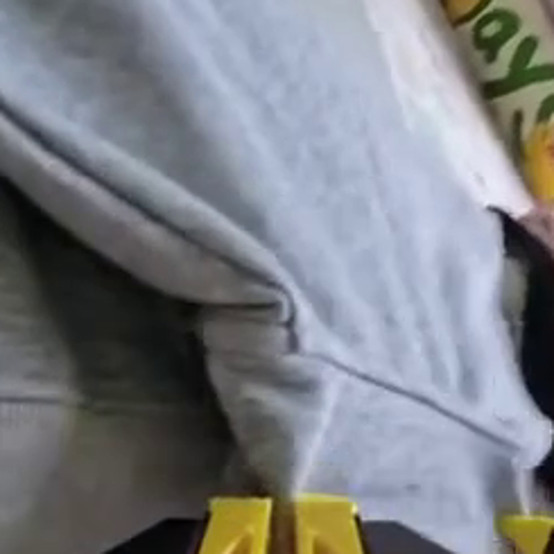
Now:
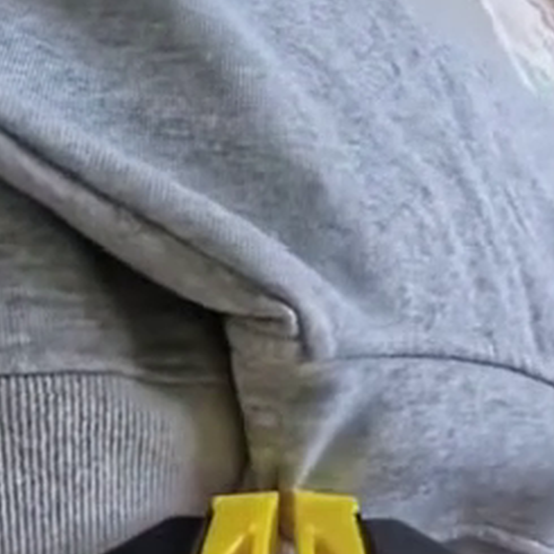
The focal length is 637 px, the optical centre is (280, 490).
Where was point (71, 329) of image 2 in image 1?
[20, 353]
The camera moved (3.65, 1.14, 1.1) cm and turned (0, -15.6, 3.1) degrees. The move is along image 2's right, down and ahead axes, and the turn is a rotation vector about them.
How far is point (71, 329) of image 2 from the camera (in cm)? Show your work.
Same point in image 1: (20, 353)
Lens distortion: too large to triangulate
Depth: about 19.5 cm
